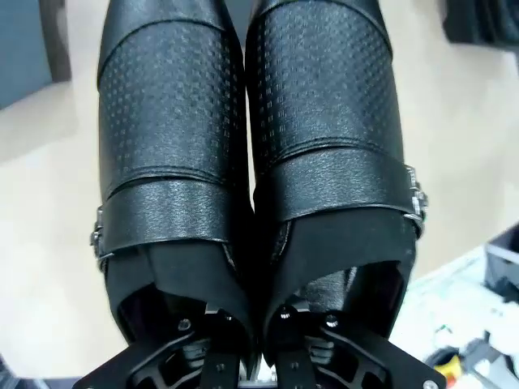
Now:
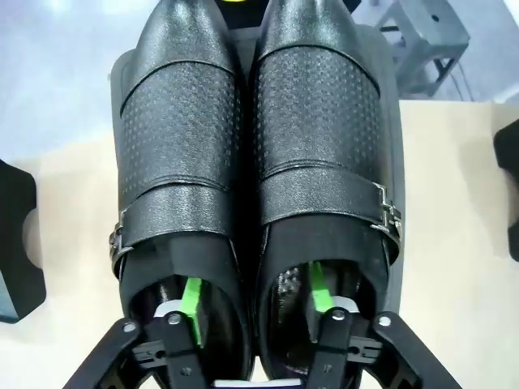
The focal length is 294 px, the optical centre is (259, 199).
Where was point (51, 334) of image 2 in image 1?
[72, 119]
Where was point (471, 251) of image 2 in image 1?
[416, 32]
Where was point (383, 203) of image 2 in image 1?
on the gripper
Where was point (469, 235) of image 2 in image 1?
[412, 21]
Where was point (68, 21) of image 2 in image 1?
out of view
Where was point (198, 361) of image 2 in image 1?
on the gripper
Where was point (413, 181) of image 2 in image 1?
out of view
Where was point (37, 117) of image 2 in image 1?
out of view
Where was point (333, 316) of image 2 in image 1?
on the gripper
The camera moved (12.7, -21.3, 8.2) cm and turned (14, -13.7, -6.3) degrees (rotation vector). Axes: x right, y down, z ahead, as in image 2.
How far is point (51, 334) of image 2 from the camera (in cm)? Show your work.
Same point in image 1: (72, 119)
Lens distortion: too large to triangulate
Depth by eye ≈ 28.5 cm
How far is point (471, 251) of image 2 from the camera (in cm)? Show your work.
Same point in image 1: (416, 32)
Lens distortion: too large to triangulate
Depth by eye ≈ 28.1 cm
